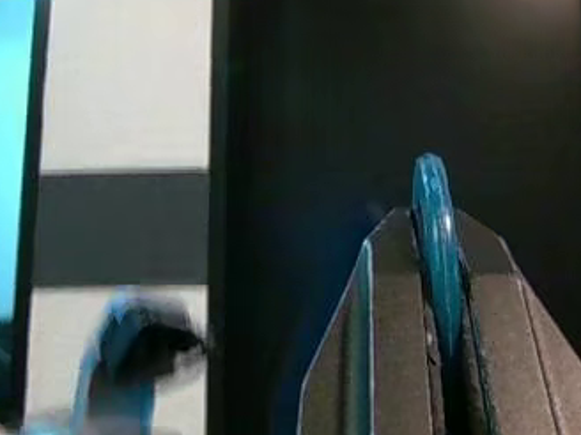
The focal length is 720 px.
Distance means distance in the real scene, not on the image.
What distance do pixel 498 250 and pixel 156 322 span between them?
0.372m

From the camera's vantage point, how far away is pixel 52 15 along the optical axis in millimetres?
1324

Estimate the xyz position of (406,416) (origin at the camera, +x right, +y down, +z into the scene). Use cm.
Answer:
(1.1, 1.9, 7.0)

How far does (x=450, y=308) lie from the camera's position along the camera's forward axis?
8.2cm

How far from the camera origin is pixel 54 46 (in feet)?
4.305

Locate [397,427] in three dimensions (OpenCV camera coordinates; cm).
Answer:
(1.0, 2.0, 7.0)

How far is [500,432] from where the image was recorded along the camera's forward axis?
0.224 feet

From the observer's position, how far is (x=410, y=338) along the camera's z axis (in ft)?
0.250

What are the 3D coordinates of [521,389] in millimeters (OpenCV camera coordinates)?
(23, 17, 71)

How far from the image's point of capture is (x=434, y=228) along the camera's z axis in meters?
0.086

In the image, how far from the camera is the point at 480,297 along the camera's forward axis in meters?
0.080

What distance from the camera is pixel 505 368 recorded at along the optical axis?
0.237ft

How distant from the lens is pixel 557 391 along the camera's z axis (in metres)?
0.071
